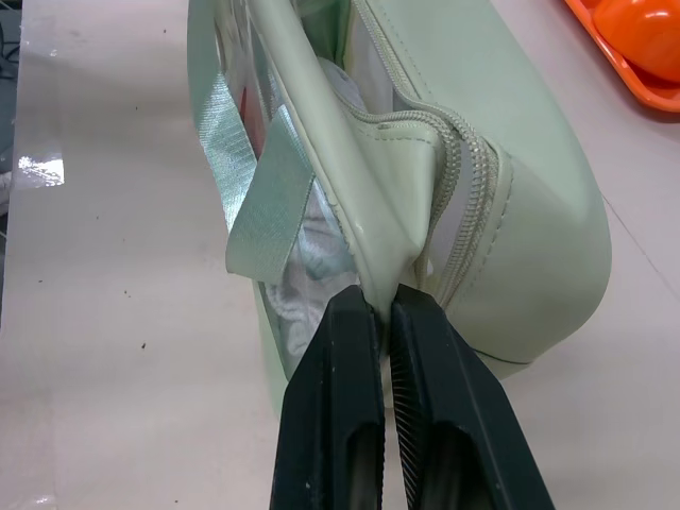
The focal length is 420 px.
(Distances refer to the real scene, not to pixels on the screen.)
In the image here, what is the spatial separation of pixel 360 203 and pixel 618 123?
34.1 cm

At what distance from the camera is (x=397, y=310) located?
81 mm

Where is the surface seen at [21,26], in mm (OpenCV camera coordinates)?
(-251, -184, 335)

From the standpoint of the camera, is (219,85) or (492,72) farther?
(219,85)

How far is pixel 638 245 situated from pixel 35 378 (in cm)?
36.1

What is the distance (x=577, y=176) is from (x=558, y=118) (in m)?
0.024

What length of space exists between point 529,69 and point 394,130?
68 millimetres

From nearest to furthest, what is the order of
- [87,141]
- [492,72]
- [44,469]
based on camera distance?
[492,72] < [44,469] < [87,141]

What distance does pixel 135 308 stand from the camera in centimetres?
22.7

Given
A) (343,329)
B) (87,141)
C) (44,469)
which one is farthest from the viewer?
(87,141)

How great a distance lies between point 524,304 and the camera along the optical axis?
0.111 m

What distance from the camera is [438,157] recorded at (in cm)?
9.3

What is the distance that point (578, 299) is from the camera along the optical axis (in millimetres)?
112

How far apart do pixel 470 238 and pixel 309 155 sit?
41 millimetres

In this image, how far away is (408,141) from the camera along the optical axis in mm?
95

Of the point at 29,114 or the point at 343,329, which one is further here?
the point at 29,114

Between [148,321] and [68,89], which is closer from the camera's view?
[148,321]

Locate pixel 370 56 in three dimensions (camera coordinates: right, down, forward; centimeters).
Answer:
(1.1, -6.0, 12.7)

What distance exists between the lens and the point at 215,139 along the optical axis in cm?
20.3

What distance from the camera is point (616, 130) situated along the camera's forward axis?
12.78 inches

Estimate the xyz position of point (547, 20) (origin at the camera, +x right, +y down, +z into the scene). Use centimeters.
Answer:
(20.6, -22.6, 40.2)

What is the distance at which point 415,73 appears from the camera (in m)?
0.116

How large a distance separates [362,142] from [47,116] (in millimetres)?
292
